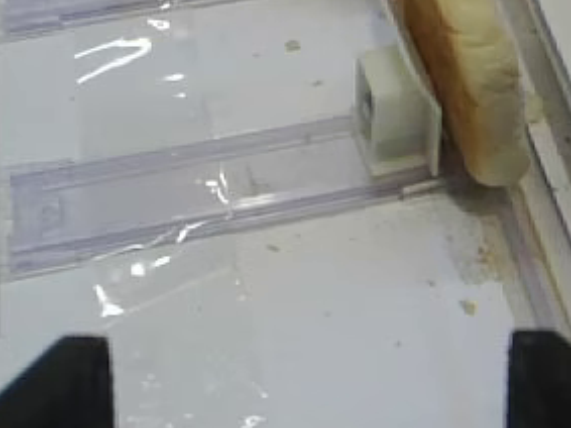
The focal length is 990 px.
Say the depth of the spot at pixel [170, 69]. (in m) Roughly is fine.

0.36 m

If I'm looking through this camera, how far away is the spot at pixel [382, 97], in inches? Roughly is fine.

11 in

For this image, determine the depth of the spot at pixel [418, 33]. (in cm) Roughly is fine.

29 cm

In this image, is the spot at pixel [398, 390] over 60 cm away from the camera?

No

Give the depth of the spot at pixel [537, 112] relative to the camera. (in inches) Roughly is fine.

13 in

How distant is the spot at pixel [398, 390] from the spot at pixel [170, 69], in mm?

145 mm

